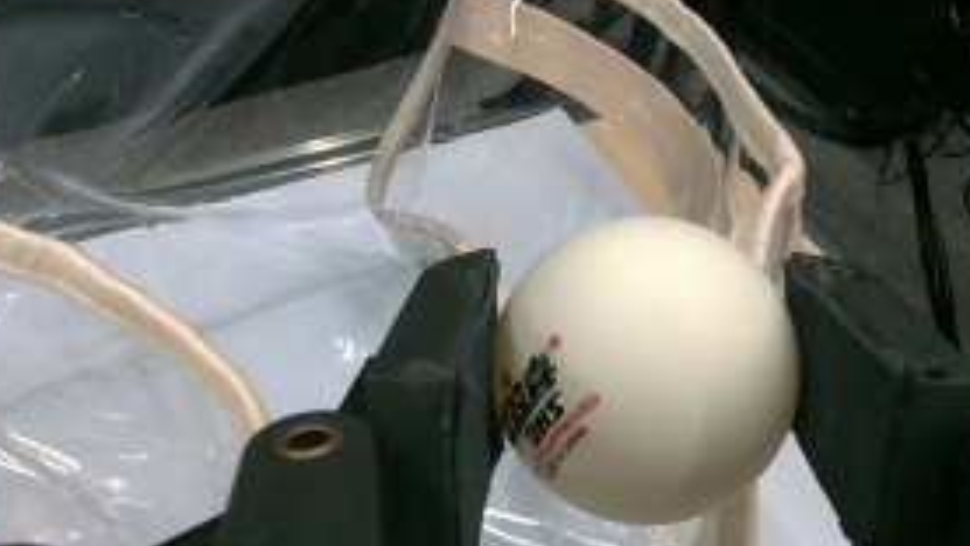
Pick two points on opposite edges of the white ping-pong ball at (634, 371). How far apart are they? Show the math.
Physical size ≈ 3.4 cm
Edges: (495, 371), (796, 371)
Size in the image = 796 − 495 = 301 px
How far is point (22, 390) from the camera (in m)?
0.315
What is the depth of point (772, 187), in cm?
15.8
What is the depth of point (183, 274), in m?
0.361
